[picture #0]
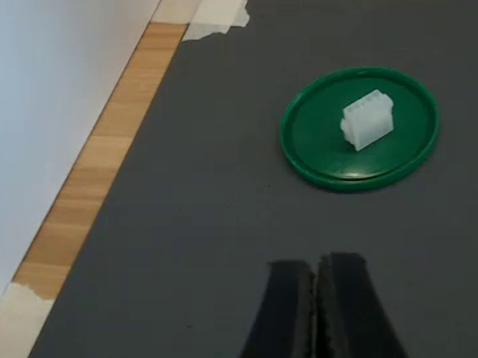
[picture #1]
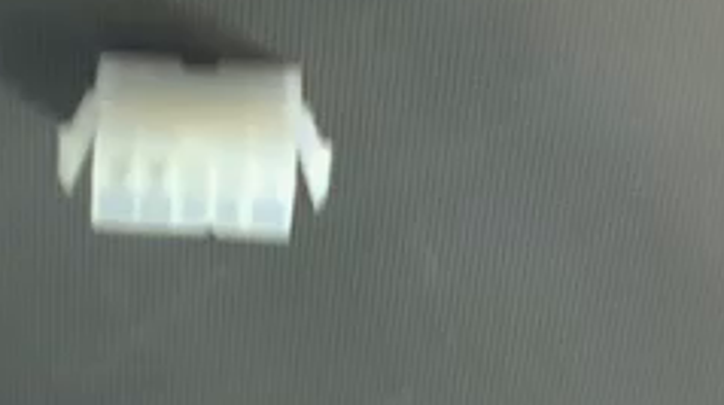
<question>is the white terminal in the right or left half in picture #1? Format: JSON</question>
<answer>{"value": "left"}</answer>
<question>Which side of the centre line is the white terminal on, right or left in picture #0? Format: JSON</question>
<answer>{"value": "right"}</answer>
